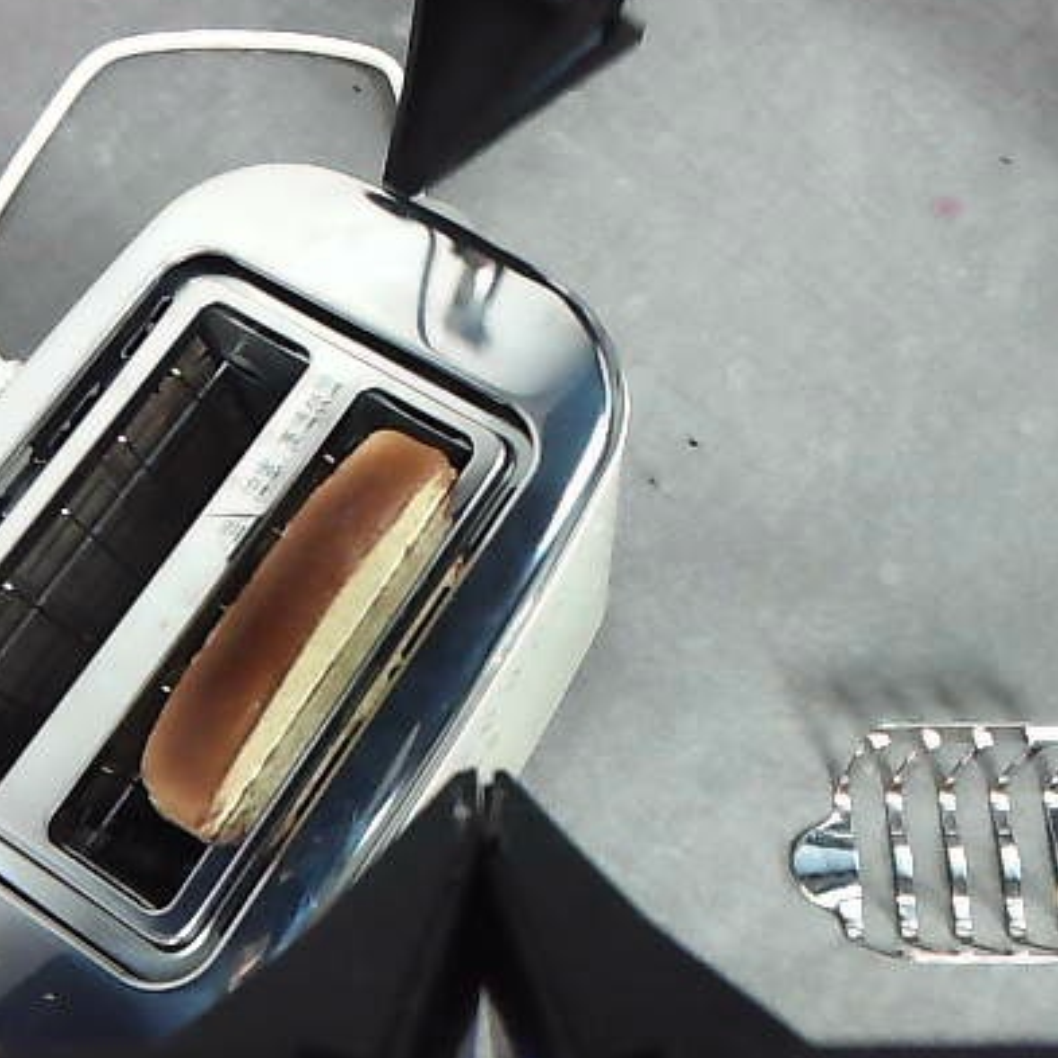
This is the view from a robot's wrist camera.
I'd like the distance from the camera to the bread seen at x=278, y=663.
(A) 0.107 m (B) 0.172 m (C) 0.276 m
C
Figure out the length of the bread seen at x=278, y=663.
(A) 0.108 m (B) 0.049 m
A
